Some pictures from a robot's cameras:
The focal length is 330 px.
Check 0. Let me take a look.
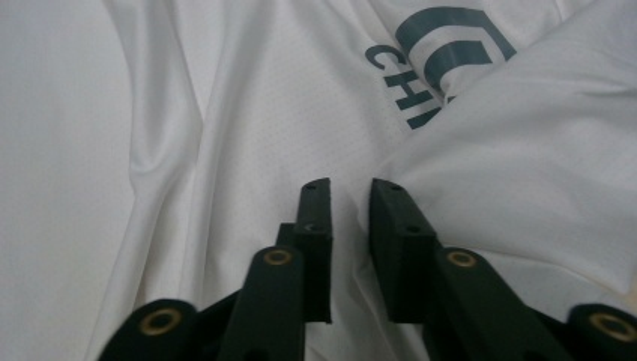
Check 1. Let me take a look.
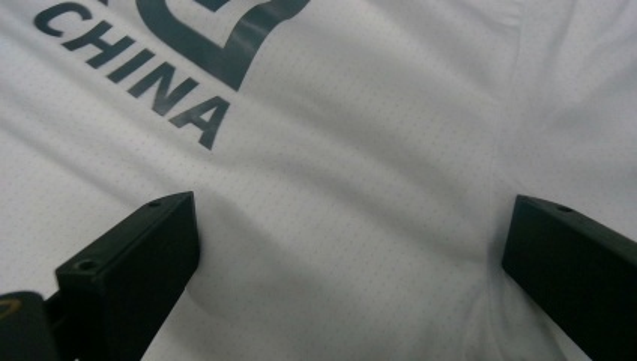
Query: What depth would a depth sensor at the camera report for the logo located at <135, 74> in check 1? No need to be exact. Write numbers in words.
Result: five inches
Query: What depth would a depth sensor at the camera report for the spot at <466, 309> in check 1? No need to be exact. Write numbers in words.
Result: four inches
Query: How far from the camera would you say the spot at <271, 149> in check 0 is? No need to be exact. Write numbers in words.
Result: five inches
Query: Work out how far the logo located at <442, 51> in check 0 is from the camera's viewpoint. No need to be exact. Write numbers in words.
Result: five inches
